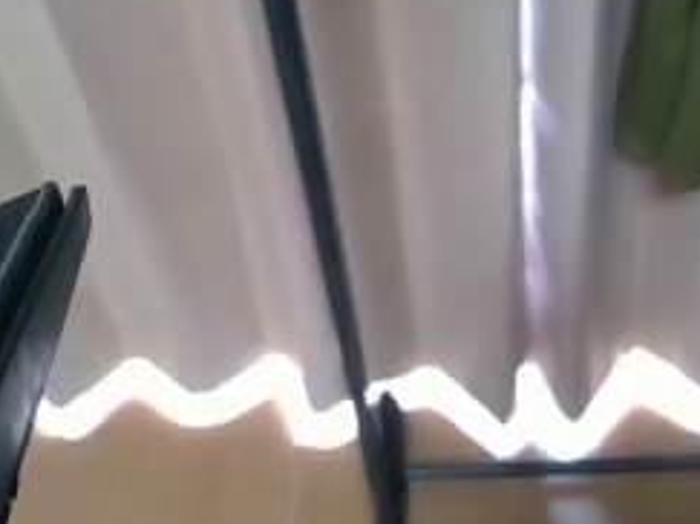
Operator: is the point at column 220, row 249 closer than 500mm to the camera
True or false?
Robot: false
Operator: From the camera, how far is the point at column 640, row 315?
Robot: about 107.5cm
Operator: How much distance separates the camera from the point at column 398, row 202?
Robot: about 100.1cm
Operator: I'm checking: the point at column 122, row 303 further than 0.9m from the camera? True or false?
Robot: true
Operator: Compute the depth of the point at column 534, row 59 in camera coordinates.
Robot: about 78.2cm
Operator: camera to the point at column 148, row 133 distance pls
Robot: about 90.5cm
